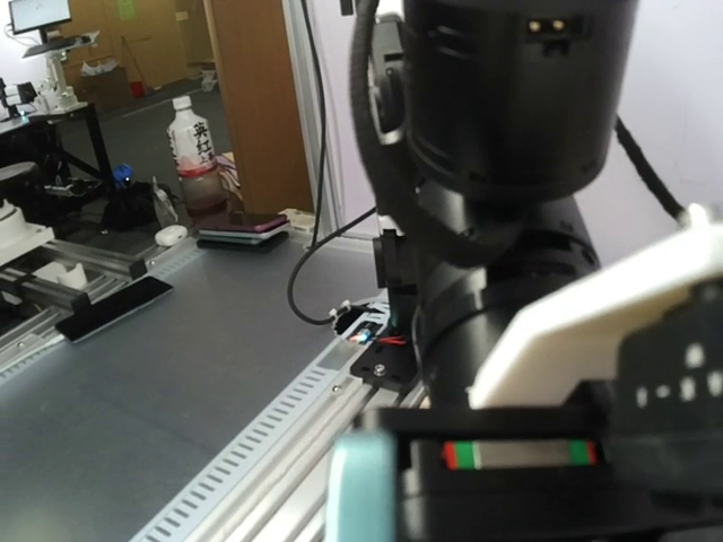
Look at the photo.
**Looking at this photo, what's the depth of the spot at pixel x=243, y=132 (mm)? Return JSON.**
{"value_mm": 1731}

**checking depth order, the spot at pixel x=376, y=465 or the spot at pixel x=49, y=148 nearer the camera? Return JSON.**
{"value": "spot at pixel x=376, y=465"}

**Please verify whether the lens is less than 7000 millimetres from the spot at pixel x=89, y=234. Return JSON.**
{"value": true}

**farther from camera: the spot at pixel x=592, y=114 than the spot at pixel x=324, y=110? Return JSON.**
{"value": false}

